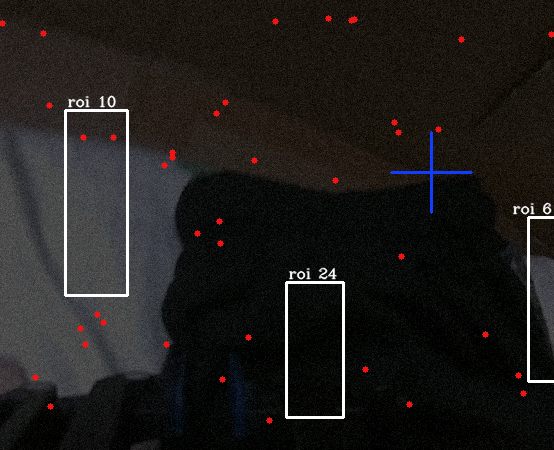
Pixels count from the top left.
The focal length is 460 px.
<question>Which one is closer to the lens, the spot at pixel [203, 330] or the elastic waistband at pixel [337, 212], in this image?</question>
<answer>The spot at pixel [203, 330]</answer>
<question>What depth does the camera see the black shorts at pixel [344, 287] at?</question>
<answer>Approx. 16.2 cm</answer>
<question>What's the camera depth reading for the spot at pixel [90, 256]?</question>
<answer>Approx. 17.7 cm</answer>
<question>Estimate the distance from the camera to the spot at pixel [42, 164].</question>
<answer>Approx. 18.3 cm</answer>
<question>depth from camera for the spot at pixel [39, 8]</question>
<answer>Approx. 25.7 cm</answer>
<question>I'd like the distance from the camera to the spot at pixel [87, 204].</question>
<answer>Approx. 18.7 cm</answer>
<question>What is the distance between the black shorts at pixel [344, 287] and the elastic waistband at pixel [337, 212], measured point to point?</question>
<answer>Approx. 3.5 cm</answer>
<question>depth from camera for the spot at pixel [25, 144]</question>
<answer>Approx. 18.2 cm</answer>
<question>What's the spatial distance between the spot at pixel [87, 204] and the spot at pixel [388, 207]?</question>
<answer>Approx. 13.2 cm</answer>
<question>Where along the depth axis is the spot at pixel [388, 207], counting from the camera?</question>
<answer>Approx. 19.3 cm</answer>
